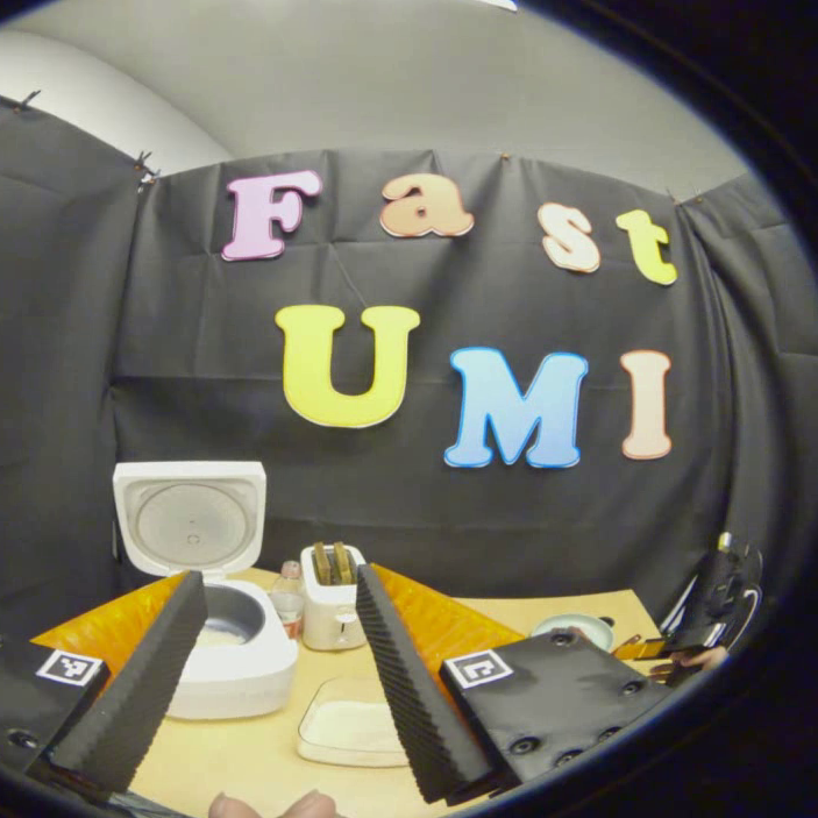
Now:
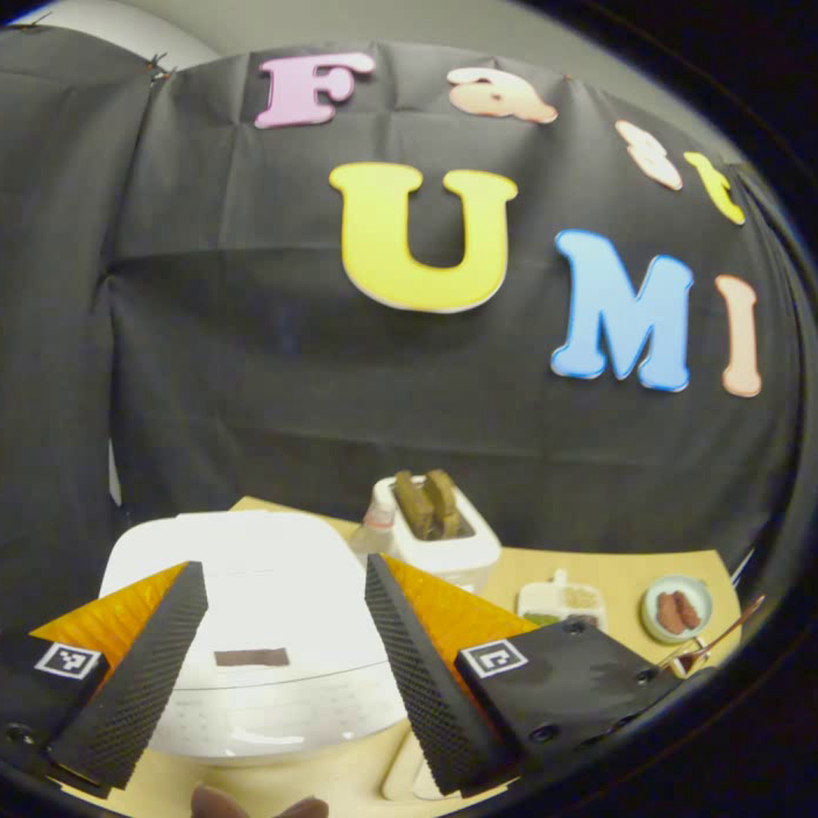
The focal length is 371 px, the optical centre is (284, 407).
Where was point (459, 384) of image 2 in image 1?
[370, 477]
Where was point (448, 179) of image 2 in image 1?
[365, 316]
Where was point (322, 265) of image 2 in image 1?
[270, 392]
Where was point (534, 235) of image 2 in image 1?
[435, 354]
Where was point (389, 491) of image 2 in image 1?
[309, 556]
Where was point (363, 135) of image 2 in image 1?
[305, 270]
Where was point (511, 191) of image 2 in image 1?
[415, 321]
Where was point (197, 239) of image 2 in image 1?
[178, 364]
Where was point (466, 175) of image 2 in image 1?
[379, 310]
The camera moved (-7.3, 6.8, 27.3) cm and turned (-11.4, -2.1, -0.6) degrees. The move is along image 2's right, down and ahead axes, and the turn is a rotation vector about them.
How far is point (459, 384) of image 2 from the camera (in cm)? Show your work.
In image 1: (370, 477)
Lens distortion: too large to triangulate
Depth ≈ 62.2 cm
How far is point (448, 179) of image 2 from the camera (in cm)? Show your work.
In image 1: (365, 316)
Lens distortion: too large to triangulate
Depth ≈ 51.7 cm
